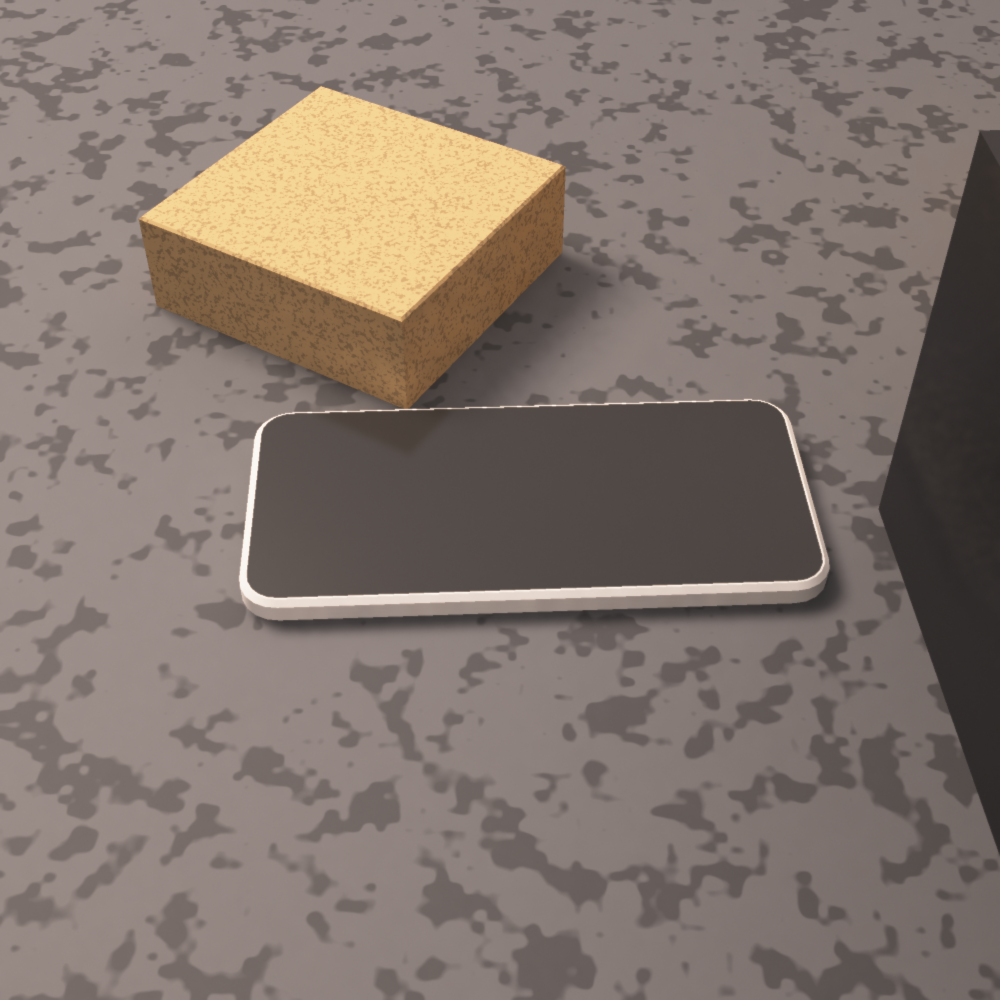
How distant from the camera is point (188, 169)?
528 millimetres

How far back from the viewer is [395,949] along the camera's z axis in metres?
0.311

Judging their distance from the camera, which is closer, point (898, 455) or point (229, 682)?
point (229, 682)

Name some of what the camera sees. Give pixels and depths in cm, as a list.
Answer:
- phone [528, 511]: 39.3 cm

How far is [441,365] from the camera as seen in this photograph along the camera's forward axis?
0.442 meters

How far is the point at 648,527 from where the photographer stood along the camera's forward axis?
0.389 metres

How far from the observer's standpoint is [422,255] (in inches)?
16.97

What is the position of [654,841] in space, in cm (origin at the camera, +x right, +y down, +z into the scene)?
(3.5, 7.8, 33.0)

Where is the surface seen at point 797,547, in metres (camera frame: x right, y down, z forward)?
(0.079, 0.013, 0.384)

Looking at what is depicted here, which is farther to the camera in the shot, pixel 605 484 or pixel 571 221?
pixel 571 221

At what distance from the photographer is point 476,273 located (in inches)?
17.30

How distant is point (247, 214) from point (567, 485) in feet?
0.447

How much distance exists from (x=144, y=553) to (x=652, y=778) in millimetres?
152

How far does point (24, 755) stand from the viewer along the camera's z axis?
0.346 metres

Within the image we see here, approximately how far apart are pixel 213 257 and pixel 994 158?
9.09 inches

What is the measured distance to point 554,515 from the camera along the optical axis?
39.2 centimetres

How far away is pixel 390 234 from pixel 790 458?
13.8cm
